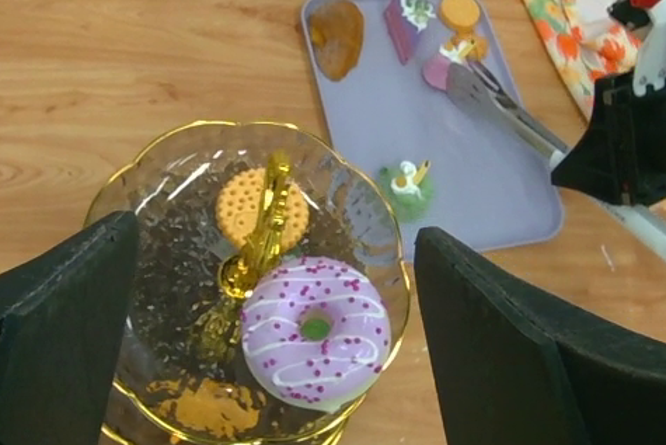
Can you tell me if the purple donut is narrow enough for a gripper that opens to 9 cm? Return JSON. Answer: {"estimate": true}
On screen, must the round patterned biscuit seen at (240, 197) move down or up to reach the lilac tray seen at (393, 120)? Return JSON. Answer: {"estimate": "up"}
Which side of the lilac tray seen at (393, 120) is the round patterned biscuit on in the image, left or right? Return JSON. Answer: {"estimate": "left"}
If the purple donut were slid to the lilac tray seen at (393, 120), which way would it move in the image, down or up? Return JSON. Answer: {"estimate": "up"}
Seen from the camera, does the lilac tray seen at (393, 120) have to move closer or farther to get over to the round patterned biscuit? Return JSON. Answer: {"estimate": "closer"}
